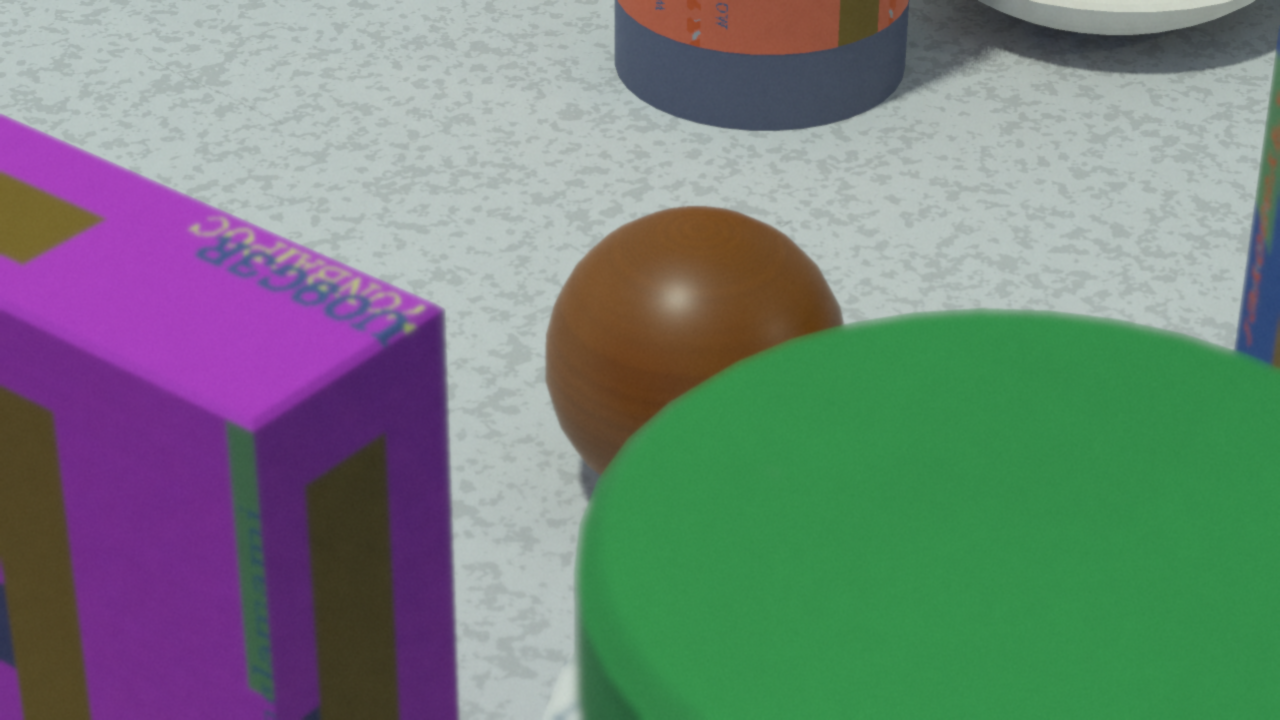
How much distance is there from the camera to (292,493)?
0.30 meters

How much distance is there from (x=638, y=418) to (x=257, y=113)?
14.8cm

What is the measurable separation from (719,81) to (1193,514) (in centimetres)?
31.2

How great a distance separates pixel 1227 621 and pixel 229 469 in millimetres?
124

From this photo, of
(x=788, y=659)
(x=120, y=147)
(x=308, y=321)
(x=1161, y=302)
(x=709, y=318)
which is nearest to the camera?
(x=788, y=659)

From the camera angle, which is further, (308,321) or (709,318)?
(709,318)

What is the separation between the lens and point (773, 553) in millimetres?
204

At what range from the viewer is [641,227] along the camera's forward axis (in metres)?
0.41

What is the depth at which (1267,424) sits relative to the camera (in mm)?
217

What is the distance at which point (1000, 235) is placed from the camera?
1.599 feet

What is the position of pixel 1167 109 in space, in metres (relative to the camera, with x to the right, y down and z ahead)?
(0.093, -0.044, 0.524)

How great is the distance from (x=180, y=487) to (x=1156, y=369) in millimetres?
115

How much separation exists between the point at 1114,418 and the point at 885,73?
31.0 cm

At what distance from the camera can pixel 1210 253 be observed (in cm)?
48.3

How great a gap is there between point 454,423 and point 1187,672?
10.08 inches

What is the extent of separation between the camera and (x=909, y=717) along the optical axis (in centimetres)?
18.9

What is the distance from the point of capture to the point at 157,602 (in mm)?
312

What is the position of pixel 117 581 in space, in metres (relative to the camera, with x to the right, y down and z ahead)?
(-0.056, 0.024, 0.315)

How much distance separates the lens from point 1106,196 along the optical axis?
49.8cm

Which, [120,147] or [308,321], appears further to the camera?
[120,147]

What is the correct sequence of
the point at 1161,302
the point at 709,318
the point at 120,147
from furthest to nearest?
the point at 120,147
the point at 1161,302
the point at 709,318

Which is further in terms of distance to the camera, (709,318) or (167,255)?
(709,318)

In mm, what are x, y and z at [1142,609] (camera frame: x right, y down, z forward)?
(34, 17, 199)
